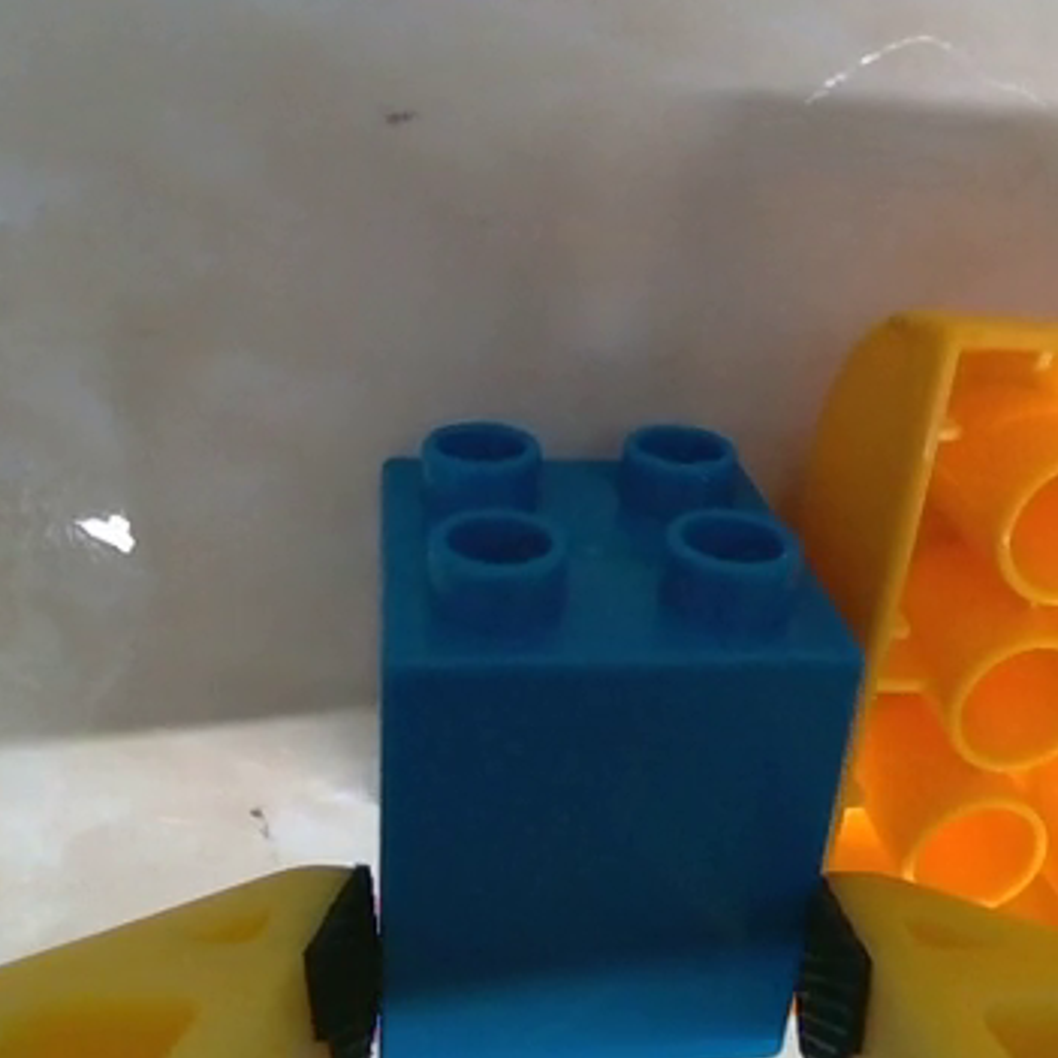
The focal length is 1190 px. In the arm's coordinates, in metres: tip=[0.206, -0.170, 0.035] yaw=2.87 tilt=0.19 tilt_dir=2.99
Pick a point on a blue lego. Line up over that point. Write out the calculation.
Blue lego: pixel (622, 673)
Going straight down, the gripper lands at: (590, 928)
Gap right in the image ≈ 0.001 m
Gap up in the image ≈ 0.028 m
Image right, in the arm's axes = (cos(yaw), sin(yaw)) = (cos(2.87), sin(2.87)) = (-0.963, 0.268)
Image up, in the arm's axes = (-sin(yaw), cos(yaw)) = (-0.268, -0.963)
Move = gap right × image right + gap up × image up = 0.001 × (-0.963, 0.268) + 0.028 × (-0.268, -0.963) = (-0.008, -0.027) m
Target = tip + move = (0.206, -0.170) + (-0.008, -0.027) = (0.198, -0.197) m
Distance to move = √((-0.008)² + (-0.027)²) = 0.028 m
Lined up before the move (within 0.02 m)? 0.028 ≥ 0.02, so no
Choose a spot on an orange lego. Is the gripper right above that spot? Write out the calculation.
Orange lego: pixel (1044, 507)
Going straight down, the gripper lands at: (590, 928)
Gap right in the image ≈ 0.036 m
Gap up in the image ≈ 0.032 m
Image right, in the arm's axes = (cos(yaw), sin(yaw)) = (cos(2.87), sin(2.87)) = (-0.963, 0.268)
Image up, in the arm's axes = (-sin(yaw), cos(yaw)) = (-0.268, -0.963)
Move = gap right × image right + gap up × image up = 0.036 × (-0.963, 0.268) + 0.032 × (-0.268, -0.963) = (-0.043, -0.021) m
Target = tip + move = (0.206, -0.170) + (-0.043, -0.021) = (0.163, -0.191) m
Distance to move = √((-0.043)² + (-0.021)²) = 0.048 m
Lined up (within 0.02 m)? 0.048 ≥ 0.02, so no
